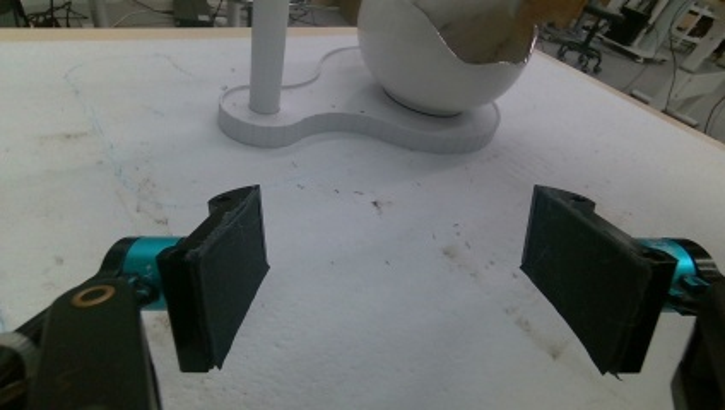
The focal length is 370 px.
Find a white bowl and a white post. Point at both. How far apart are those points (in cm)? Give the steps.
White bowl: pixel (438, 84), depth ~ 26.0 cm
White post: pixel (265, 99), depth ~ 24.3 cm
Offset in the image plane ~ 11.8 cm
Depth offset = 26.0 - 24.3 = 1.7 cm
Total distance = sqrt(offset in the image plane**2 + depth offset**2) = sqrt(11.8**2 + 1.7**2) = 11.9 cm
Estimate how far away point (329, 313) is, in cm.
16.4
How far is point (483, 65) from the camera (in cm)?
24.9
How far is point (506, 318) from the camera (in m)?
0.186
